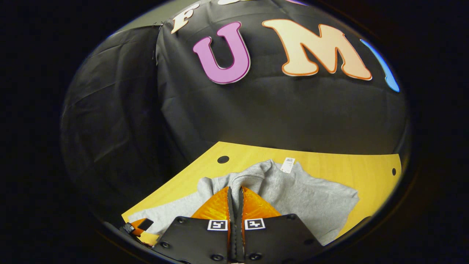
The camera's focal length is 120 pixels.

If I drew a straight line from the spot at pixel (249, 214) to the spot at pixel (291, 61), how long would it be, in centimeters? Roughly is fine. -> 46 cm
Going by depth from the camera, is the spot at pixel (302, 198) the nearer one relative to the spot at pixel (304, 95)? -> Yes
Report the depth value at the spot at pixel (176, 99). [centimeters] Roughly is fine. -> 73 cm
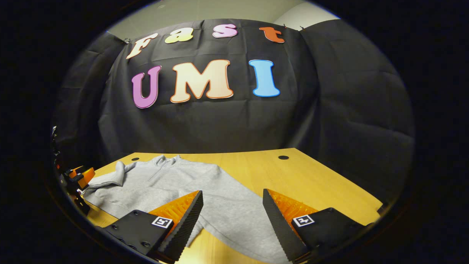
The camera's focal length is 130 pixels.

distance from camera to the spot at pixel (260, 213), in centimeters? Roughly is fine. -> 22 cm
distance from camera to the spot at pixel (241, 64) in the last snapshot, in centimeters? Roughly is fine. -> 70 cm
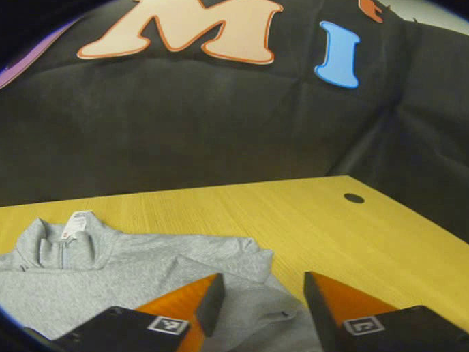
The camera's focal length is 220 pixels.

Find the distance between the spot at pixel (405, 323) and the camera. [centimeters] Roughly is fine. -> 4 cm
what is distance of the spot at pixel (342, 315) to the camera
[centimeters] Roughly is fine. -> 6 cm
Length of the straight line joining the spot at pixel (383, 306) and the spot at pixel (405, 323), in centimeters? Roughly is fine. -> 2 cm
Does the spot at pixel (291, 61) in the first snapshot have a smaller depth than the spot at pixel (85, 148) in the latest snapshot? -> Yes
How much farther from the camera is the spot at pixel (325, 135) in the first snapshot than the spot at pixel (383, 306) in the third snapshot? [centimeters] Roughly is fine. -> 34 cm
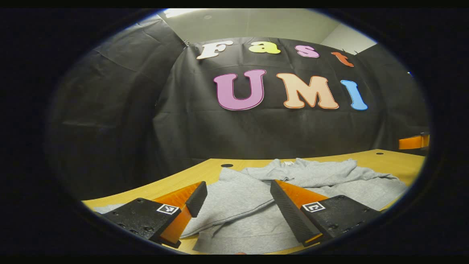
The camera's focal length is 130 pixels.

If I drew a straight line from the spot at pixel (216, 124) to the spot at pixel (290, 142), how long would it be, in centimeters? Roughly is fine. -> 42 cm
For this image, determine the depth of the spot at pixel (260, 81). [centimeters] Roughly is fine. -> 68 cm
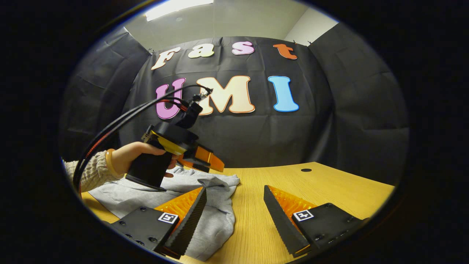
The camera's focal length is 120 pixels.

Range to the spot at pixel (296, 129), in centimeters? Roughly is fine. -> 71 cm
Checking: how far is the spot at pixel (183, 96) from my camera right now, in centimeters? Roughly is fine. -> 74 cm
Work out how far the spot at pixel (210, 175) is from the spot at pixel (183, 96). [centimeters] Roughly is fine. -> 63 cm
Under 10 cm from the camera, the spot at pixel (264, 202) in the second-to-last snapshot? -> No
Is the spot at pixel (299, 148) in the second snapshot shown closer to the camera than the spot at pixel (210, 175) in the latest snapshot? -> No
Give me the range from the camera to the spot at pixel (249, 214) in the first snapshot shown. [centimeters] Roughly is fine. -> 8 cm
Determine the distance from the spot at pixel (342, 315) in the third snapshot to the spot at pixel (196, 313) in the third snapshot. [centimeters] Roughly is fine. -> 6 cm
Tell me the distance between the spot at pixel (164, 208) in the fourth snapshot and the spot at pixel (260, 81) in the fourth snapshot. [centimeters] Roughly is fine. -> 76 cm
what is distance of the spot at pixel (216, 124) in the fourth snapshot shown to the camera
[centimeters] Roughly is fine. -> 71 cm
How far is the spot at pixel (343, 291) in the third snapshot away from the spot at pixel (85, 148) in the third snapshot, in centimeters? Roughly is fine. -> 50 cm
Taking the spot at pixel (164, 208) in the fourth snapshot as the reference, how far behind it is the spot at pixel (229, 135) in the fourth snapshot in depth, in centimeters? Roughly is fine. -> 63 cm
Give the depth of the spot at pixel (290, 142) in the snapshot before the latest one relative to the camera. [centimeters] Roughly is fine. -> 64 cm
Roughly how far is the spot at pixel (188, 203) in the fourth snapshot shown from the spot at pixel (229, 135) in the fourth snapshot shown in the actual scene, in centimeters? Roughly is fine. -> 61 cm
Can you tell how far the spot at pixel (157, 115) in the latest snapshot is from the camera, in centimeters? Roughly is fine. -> 78 cm
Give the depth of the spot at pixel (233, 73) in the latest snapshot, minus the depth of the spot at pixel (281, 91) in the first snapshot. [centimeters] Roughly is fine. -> 33 cm
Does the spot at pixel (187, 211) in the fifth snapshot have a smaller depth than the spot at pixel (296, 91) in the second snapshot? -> Yes
